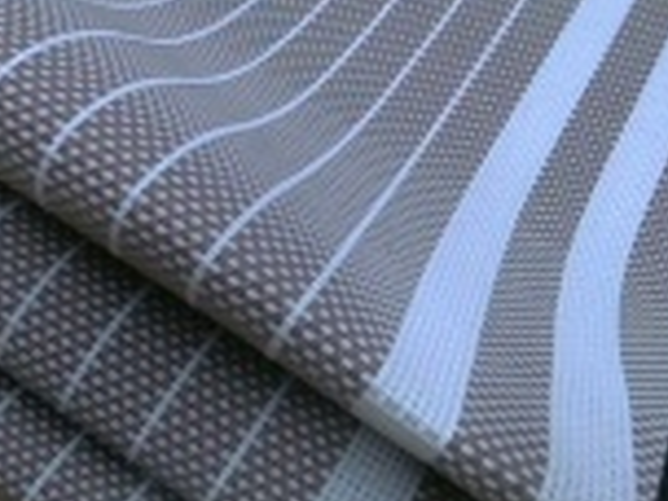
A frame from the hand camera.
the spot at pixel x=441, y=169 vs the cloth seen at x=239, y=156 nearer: the cloth seen at x=239, y=156
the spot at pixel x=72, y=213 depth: 12.9 centimetres
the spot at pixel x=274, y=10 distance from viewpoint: 23.1 centimetres
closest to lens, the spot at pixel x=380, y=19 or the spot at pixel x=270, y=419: the spot at pixel x=270, y=419
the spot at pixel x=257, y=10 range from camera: 22.9 centimetres
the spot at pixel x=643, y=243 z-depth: 21.8 centimetres
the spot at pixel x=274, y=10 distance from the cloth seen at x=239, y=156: 9.9 centimetres
